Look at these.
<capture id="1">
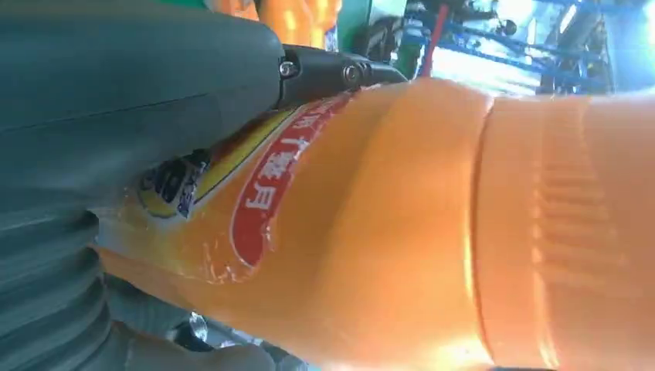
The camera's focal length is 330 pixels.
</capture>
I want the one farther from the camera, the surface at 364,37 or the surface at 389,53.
The surface at 389,53

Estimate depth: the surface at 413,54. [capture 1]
About 2581mm

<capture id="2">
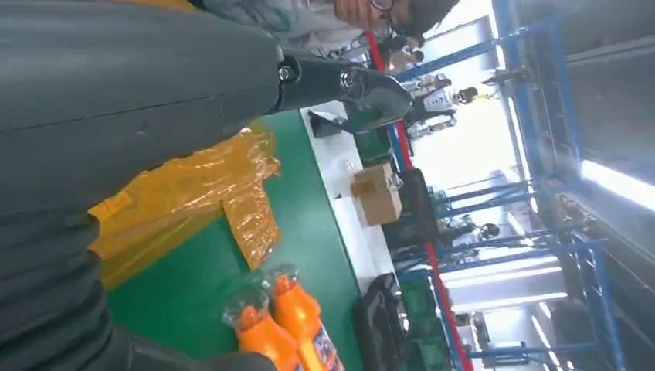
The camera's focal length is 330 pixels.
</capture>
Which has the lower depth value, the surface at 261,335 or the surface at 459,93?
The surface at 261,335

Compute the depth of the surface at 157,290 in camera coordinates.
About 352mm

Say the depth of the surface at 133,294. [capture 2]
About 324mm

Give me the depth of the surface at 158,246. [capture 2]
About 366mm

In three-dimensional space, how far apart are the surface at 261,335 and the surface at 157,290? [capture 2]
About 139mm

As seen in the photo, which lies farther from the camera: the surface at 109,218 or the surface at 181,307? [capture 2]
The surface at 181,307

